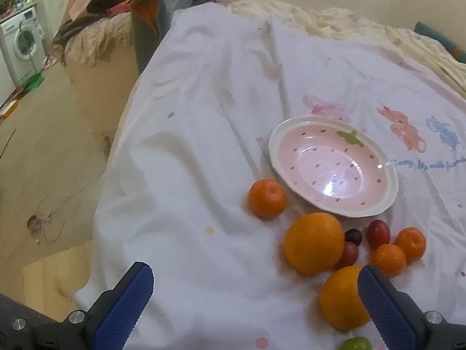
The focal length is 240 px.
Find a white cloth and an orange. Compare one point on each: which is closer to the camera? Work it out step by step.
White cloth: pixel (225, 77), depth ≈ 43.0 cm
Orange: pixel (315, 239), depth ≈ 22.1 cm
Compare the depths: 22.1 < 43.0
Closer: orange
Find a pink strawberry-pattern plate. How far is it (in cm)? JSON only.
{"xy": [326, 160], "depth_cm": 35.5}
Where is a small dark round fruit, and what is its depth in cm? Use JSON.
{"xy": [352, 235], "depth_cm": 26.6}
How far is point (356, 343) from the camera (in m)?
0.174
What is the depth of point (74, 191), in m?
0.821
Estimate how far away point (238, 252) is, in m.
0.236
